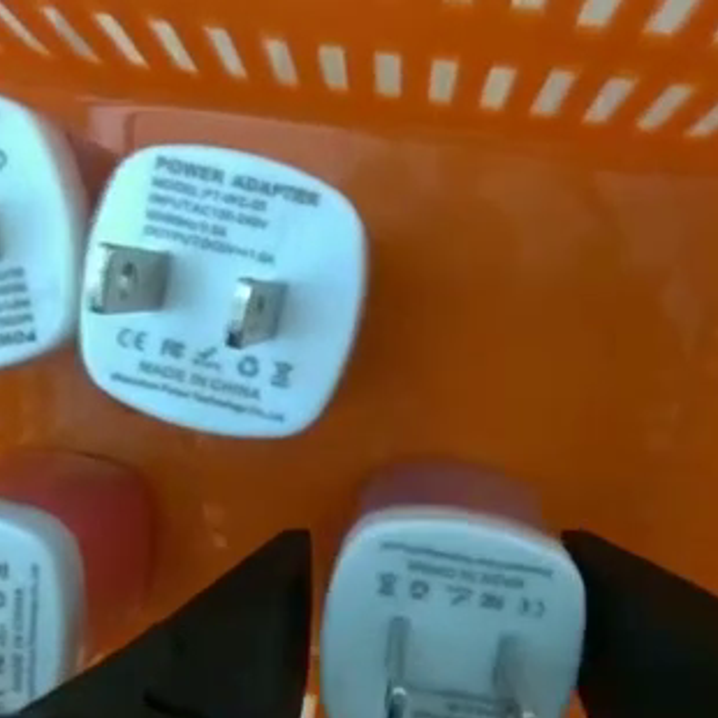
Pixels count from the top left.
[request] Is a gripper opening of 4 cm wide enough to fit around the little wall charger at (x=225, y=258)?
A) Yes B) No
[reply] A
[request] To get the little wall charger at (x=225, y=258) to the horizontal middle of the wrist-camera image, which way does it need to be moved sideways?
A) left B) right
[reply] B
